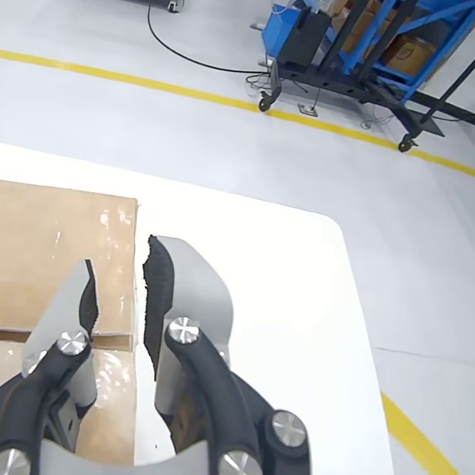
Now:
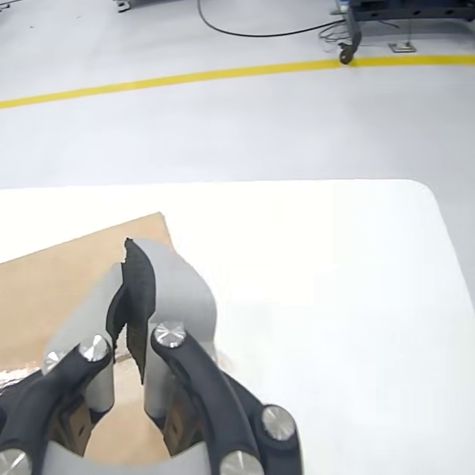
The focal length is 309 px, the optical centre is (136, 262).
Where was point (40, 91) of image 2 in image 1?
out of view
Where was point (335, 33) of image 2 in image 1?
[259, 81]
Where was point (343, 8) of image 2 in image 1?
[269, 62]
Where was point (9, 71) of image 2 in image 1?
out of view
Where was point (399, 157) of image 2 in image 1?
[292, 199]
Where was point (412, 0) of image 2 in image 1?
[324, 73]
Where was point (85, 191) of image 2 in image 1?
[22, 151]
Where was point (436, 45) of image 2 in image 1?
[333, 115]
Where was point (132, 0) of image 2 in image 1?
out of view
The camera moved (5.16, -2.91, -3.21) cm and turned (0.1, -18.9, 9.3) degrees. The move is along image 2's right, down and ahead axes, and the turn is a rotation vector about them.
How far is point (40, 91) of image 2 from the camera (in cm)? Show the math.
In image 1: out of view, so can't triangulate
Estimated depth ≈ 216.3 cm
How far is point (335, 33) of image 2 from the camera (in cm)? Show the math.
In image 1: (259, 81)
Lens distortion: too large to triangulate
Estimated depth ≈ 177.5 cm
